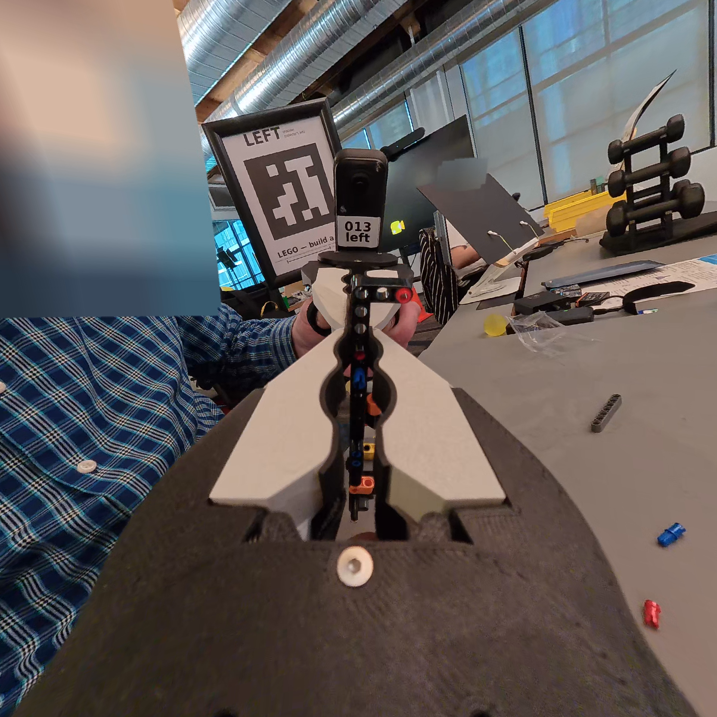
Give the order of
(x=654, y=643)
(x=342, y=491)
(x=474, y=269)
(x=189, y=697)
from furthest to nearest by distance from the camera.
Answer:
(x=474, y=269) > (x=342, y=491) > (x=654, y=643) > (x=189, y=697)

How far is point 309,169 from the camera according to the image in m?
0.62

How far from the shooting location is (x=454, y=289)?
2.05 meters

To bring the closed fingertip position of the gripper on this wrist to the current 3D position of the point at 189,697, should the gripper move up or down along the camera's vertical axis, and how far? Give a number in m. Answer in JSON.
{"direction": "down", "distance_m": 0.057}

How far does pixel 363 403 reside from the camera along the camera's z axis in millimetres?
134

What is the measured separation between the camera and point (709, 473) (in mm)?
200

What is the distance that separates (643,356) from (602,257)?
2.416 ft

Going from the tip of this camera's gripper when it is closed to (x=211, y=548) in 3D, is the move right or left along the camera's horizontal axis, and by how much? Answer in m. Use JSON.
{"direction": "left", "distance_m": 0.027}

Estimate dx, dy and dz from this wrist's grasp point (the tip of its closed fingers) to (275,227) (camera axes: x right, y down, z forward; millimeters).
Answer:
(-173, -258, 472)

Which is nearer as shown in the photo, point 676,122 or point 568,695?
point 568,695

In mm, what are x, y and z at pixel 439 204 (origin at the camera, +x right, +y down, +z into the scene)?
(217, -411, 803)

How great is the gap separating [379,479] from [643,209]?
1120 millimetres

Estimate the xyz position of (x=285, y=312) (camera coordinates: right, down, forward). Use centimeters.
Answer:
(-44.1, -28.0, 182.7)

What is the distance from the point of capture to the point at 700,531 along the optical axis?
0.17 meters

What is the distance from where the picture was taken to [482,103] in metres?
3.94

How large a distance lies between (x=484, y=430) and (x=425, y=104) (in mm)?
5224

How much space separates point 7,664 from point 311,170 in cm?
73.3

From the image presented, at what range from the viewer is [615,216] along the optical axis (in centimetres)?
81.6

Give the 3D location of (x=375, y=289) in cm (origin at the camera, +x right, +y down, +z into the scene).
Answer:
(0.7, -2.8, 12.2)

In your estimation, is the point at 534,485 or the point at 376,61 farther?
the point at 376,61

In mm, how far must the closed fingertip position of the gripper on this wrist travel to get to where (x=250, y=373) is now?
312

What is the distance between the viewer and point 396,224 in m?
3.68

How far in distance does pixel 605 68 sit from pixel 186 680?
5.44 metres

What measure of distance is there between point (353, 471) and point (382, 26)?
4.73 meters

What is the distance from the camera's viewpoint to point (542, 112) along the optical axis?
3.73 m

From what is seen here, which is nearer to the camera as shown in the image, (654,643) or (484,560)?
(484,560)

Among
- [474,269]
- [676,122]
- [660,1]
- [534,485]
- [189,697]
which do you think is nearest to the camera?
[189,697]
